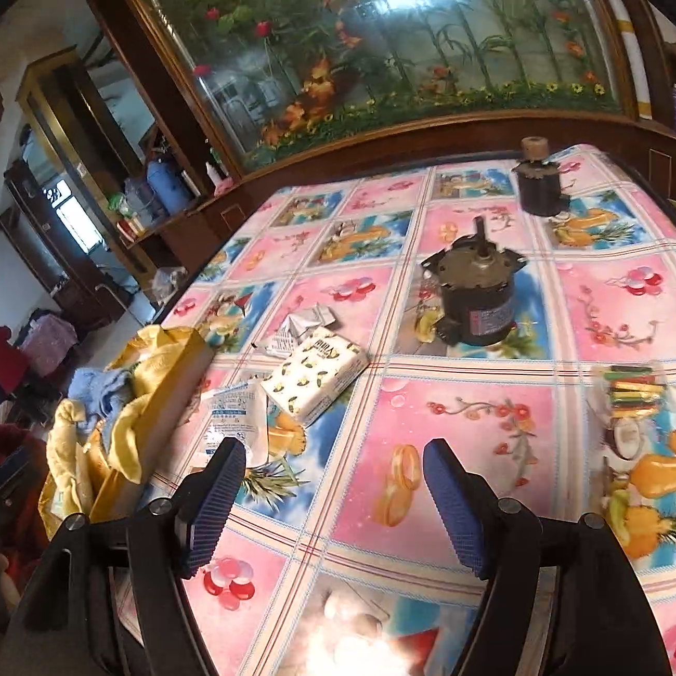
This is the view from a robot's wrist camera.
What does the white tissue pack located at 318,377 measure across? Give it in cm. It measures about 7.2 cm.
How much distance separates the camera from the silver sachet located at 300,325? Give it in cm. Its depth is about 28.7 cm.
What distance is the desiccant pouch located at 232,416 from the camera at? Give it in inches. About 9.7 in from the camera.
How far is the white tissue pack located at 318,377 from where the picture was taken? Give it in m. Maybe 0.230 m.
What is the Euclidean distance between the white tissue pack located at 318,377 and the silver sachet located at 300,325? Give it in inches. About 2.9 in apart.
